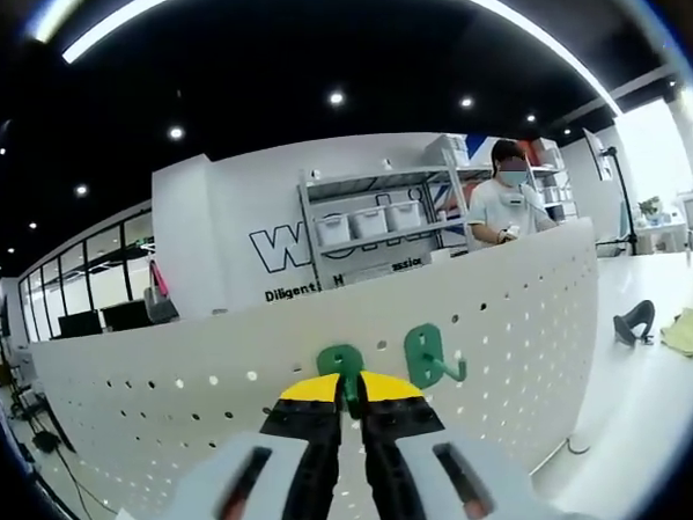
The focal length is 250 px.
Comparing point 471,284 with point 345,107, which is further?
point 345,107

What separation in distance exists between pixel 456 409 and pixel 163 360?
0.203m

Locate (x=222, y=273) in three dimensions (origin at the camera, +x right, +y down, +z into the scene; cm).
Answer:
(-125.4, 14.2, 225.7)

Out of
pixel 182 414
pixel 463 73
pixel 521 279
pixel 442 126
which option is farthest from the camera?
pixel 442 126

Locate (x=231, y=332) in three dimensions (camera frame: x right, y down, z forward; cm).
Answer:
(-6.3, 4.0, 12.0)

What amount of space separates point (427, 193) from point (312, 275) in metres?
1.679

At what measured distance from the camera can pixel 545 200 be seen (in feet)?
8.513

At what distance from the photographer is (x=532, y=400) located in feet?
0.537

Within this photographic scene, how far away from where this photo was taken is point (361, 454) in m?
0.128

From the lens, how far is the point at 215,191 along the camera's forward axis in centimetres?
234.5

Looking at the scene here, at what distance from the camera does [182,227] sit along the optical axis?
2.068 meters

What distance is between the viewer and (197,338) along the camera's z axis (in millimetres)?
115

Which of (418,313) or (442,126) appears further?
(442,126)

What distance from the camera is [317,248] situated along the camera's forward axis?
1.945 metres

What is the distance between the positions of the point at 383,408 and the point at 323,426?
0.021 meters

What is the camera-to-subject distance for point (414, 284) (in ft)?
0.457

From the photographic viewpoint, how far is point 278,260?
8.052ft

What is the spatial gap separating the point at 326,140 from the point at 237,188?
3.823 feet

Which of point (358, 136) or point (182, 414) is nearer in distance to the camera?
point (182, 414)

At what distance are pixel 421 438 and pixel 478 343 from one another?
0.390 ft

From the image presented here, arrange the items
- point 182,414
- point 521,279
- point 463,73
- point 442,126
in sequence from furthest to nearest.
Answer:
1. point 442,126
2. point 463,73
3. point 521,279
4. point 182,414

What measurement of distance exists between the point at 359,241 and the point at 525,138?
420.8 cm

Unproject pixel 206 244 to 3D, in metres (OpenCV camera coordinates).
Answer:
(-1.375, -0.147, 2.125)
